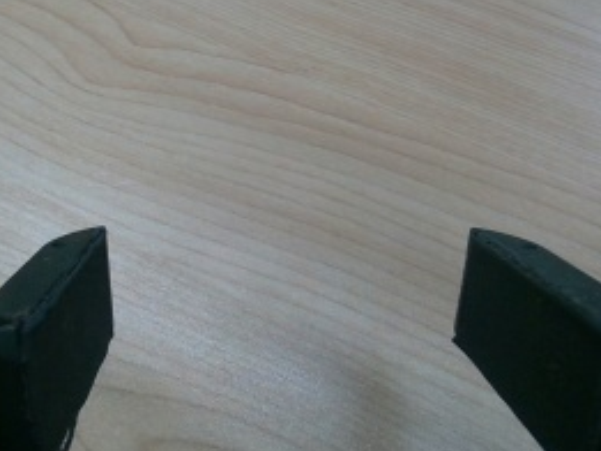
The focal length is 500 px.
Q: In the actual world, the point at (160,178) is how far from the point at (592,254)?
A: ~5.4 inches.
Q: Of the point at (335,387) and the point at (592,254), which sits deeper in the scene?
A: The point at (592,254).
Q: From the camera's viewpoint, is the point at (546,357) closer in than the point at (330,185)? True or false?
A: True.
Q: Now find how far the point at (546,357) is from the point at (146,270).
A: ~4.1 inches.
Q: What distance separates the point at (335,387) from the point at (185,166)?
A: ~3.2 inches.
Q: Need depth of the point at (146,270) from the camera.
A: ~5.6 inches.
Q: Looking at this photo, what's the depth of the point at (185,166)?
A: ~6.3 inches.
